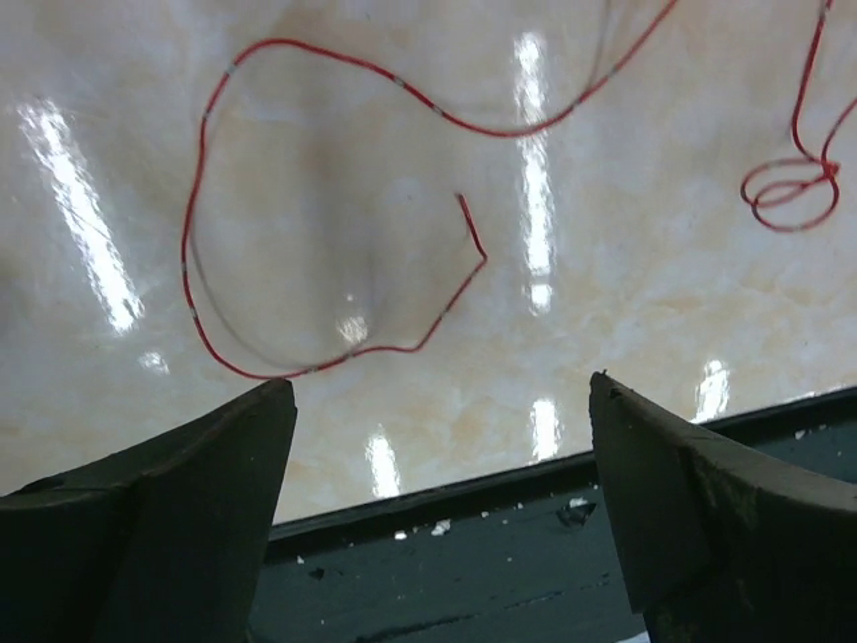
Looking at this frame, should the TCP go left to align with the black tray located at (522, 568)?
No.

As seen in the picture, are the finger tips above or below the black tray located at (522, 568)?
Above.

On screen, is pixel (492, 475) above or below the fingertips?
Below.

